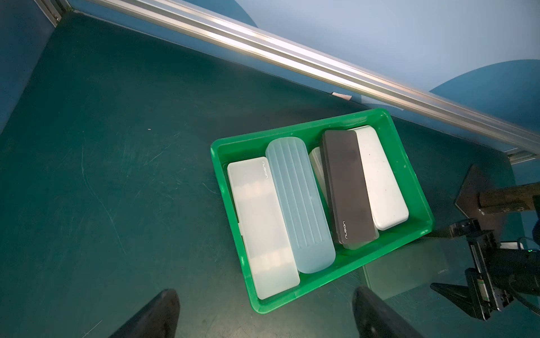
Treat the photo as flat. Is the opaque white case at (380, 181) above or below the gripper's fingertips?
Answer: In the photo, the opaque white case at (380, 181) is above the gripper's fingertips.
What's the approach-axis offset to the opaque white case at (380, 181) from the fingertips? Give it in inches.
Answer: Still 10.6 in.
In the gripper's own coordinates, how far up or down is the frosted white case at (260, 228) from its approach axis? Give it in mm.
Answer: The gripper should go 107 mm down.
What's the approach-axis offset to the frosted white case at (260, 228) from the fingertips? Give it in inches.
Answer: Still 6.2 in.
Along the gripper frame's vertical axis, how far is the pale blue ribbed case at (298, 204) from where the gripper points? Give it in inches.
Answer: The gripper should go 3.7 in down.
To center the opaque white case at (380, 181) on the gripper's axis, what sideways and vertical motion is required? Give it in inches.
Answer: The gripper should go 8.9 in to the right and 3.7 in down.
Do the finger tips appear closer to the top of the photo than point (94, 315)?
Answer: Yes.
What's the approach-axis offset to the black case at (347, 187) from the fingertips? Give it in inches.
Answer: Still 9.0 in.
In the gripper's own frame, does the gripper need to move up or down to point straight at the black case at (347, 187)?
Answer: For pointing at the black case at (347, 187), the required vertical shift in the gripper's frame is down.
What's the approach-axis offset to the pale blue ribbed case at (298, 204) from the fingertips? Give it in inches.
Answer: Still 7.7 in.
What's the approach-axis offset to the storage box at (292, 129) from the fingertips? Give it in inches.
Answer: Still 10.6 in.
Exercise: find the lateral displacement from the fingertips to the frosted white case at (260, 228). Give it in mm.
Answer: Estimate: 11 mm to the left.
